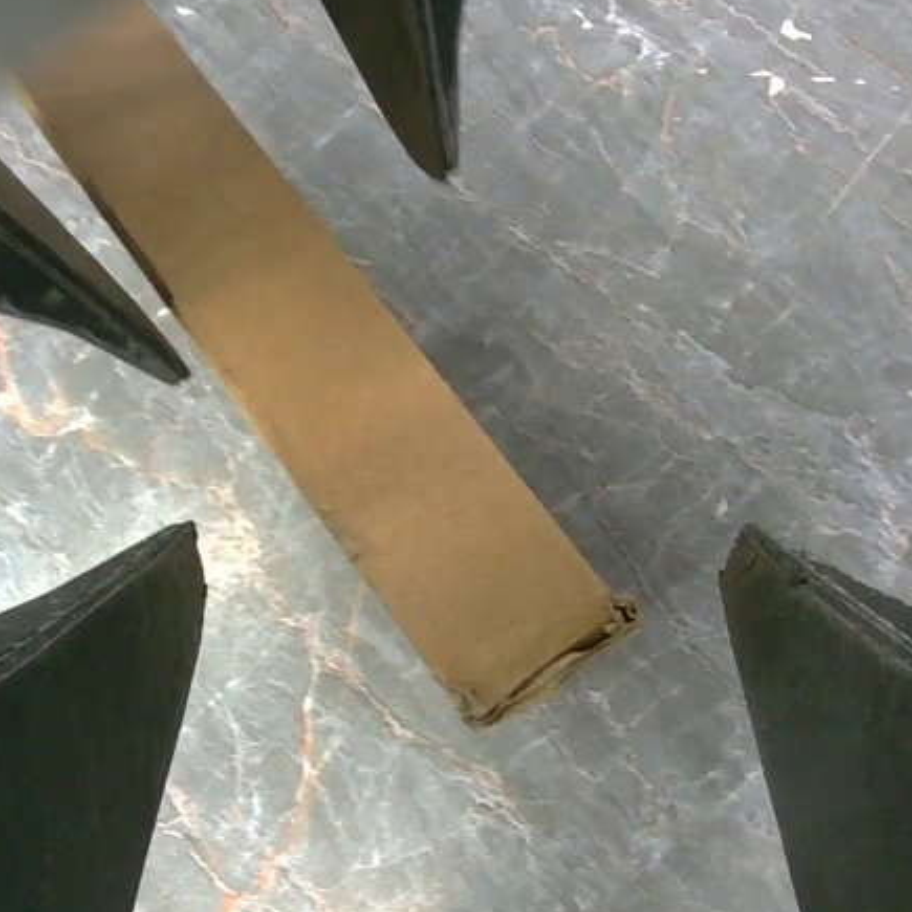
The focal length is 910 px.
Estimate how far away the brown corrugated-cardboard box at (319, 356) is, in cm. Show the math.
True span ≈ 2.9 cm
Opposite edges: (250, 413), (382, 306)
Span in the image = √((382 - 250)² + (413 - 306)²) = 170 px
Distance from the camera = focal length · true span / span in the image = 910 · 2.9 / 170 = 15.5 cm
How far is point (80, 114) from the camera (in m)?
0.17
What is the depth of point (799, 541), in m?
0.28
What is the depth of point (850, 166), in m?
0.31
